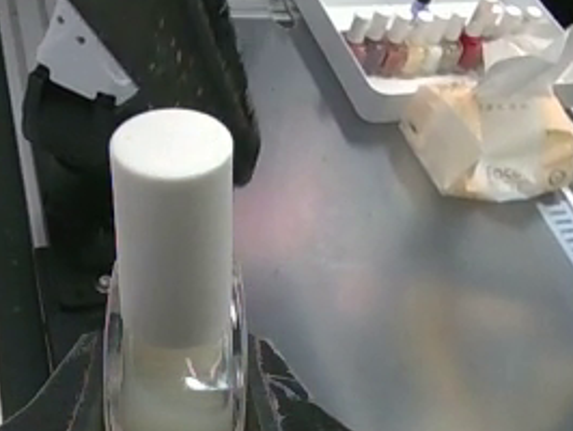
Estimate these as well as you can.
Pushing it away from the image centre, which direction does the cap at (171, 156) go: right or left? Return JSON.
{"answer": "left"}
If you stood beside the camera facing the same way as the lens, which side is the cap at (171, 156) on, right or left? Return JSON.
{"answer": "left"}
